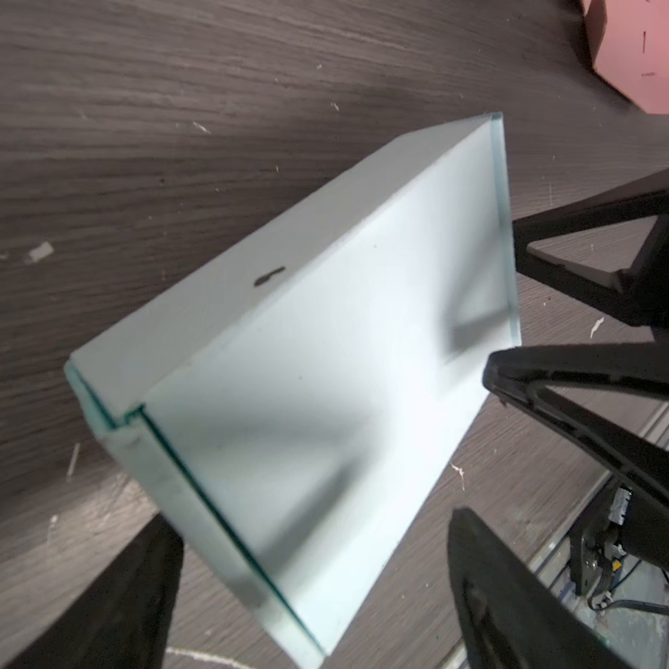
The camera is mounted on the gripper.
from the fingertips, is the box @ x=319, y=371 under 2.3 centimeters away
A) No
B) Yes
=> A) No
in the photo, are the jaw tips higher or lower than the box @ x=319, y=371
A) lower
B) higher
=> A) lower
